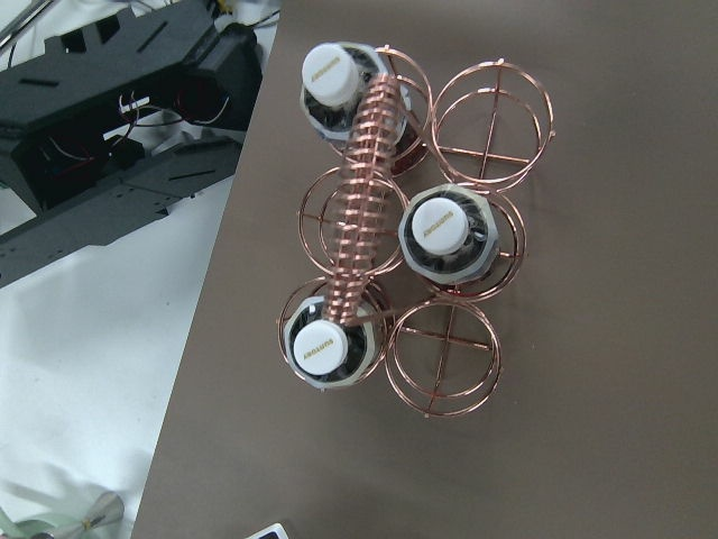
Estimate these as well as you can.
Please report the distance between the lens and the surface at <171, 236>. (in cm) 64.6 centimetres
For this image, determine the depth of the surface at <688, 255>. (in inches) 18.4 inches
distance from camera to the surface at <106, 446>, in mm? 657 millimetres
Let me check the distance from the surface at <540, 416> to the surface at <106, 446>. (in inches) 20.6 inches
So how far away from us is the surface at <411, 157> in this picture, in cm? 50.5 centimetres
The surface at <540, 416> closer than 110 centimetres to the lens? yes
